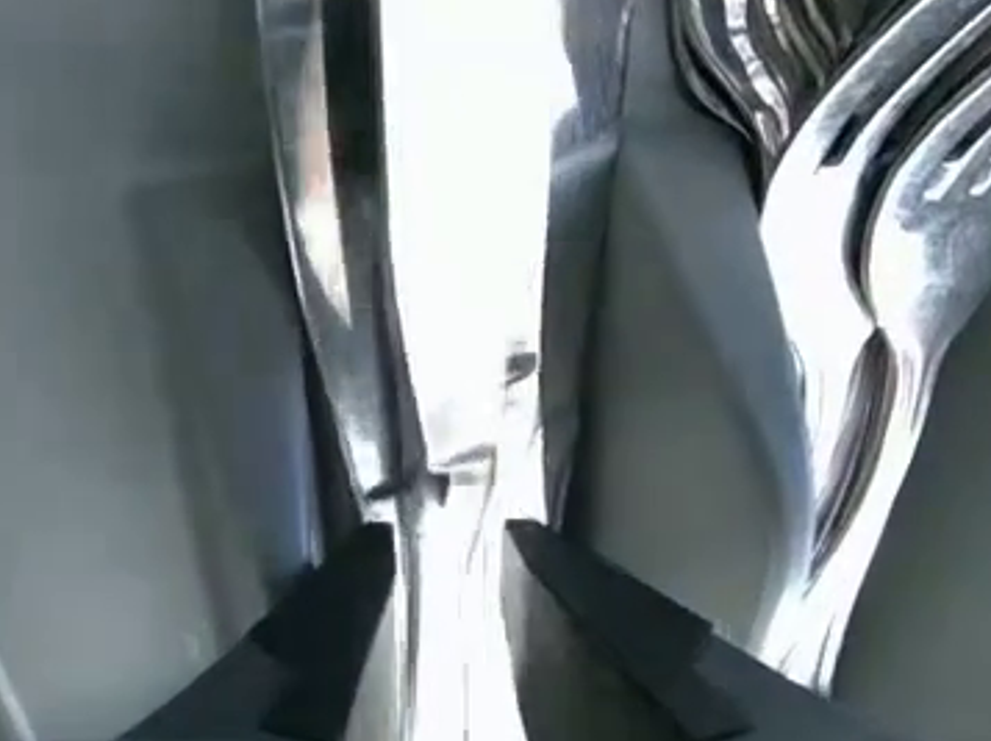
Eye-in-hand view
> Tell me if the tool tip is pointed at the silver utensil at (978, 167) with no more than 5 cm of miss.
Nope.
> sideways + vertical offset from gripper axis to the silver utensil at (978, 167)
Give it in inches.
right by 2.2, then up by 1.8
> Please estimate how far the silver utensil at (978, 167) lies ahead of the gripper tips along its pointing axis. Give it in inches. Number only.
0.2
